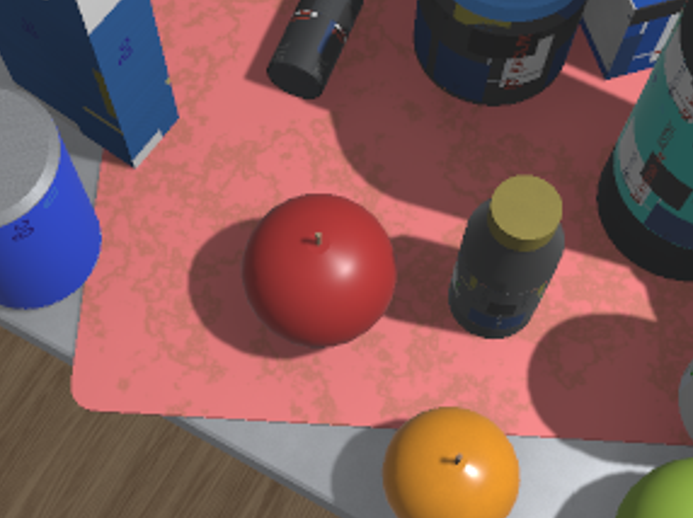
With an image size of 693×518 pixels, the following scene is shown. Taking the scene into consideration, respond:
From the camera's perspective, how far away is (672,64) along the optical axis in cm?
48.7

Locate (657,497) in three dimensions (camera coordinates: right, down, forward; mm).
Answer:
(133, 102, 504)

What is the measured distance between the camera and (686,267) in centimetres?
58.8

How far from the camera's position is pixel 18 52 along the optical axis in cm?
58.3

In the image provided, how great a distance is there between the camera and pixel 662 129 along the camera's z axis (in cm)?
51.1

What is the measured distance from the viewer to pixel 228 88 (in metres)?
0.643

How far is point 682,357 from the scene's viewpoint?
58.9 cm

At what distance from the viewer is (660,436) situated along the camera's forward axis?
0.574 metres

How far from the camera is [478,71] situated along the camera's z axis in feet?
1.982

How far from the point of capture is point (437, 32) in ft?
1.961

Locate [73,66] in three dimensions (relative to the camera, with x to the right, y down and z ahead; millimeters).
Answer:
(-130, -92, 547)
